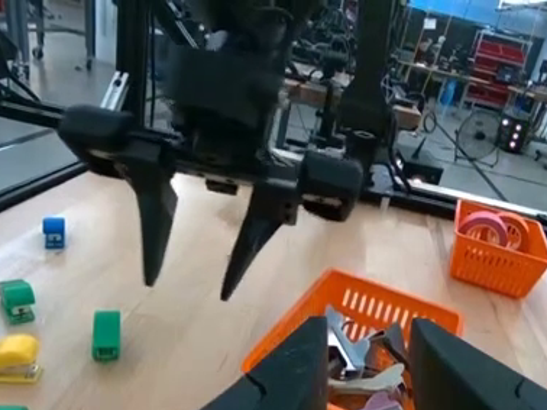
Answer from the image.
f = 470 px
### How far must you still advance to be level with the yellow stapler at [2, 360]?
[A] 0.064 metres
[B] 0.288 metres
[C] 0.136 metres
[C]

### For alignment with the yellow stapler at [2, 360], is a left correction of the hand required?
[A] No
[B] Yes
[B]

